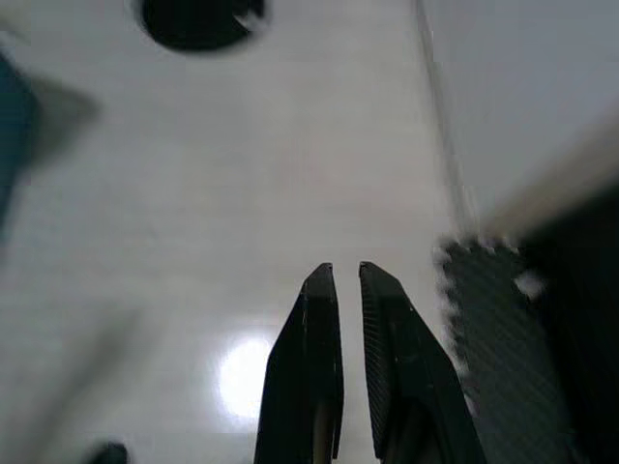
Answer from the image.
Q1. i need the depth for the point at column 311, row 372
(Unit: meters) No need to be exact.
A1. 0.07 m.

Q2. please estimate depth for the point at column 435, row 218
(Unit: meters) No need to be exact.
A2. 0.82 m.

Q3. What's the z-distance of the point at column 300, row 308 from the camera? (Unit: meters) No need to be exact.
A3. 0.08 m.

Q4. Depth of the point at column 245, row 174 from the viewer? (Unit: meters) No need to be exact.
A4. 0.85 m.

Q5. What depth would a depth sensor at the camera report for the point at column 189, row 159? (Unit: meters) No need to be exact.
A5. 0.86 m.

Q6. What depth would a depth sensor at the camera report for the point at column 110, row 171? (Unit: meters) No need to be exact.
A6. 0.85 m.

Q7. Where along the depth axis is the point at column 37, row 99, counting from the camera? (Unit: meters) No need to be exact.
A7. 0.87 m.

